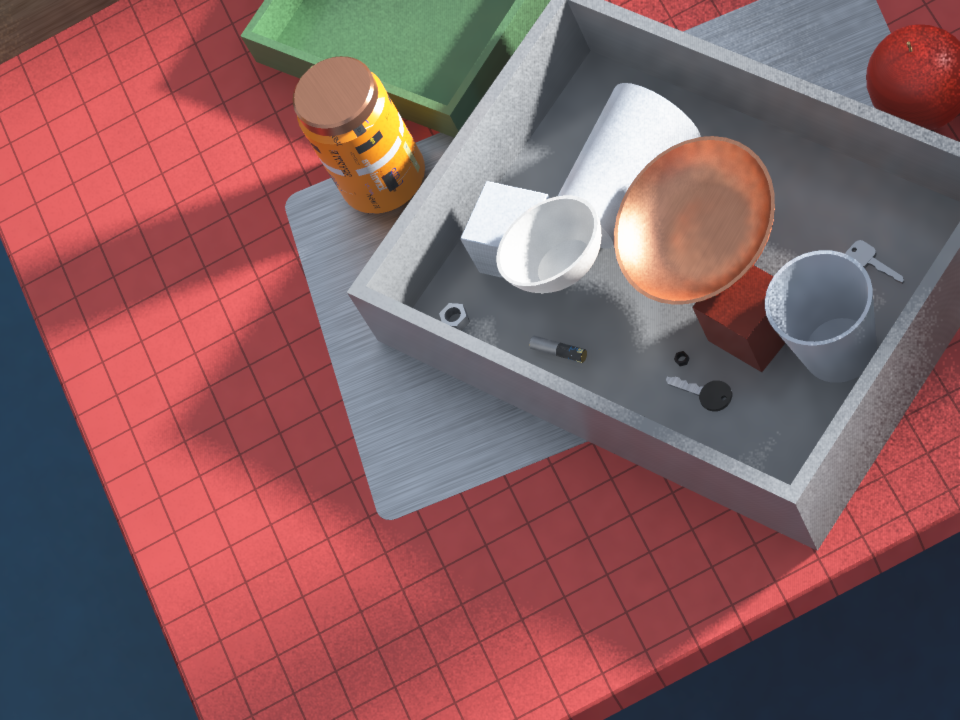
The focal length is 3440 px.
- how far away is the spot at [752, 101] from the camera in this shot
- 2.59 metres
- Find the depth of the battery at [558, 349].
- 2.55 metres
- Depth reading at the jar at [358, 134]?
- 2.58 metres
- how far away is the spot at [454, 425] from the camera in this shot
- 2.56 metres
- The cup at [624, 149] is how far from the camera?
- 2.55 metres
